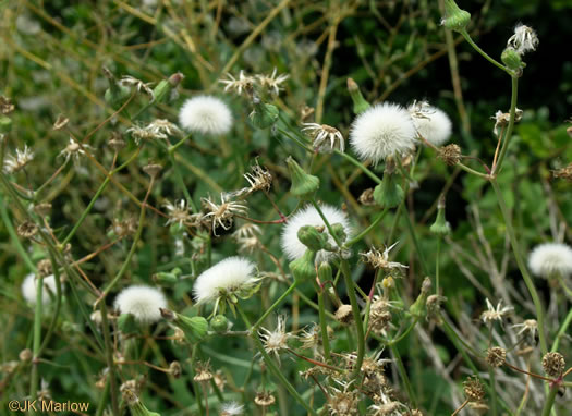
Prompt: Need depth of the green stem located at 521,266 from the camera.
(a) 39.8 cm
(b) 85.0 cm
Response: a

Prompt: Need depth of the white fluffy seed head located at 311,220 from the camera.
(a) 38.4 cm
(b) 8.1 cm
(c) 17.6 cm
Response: a

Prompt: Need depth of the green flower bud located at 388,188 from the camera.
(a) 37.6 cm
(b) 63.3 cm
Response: a

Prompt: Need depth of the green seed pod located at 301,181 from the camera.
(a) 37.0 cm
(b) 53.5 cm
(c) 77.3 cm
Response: a

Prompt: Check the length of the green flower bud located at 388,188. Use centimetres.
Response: 1.7 cm

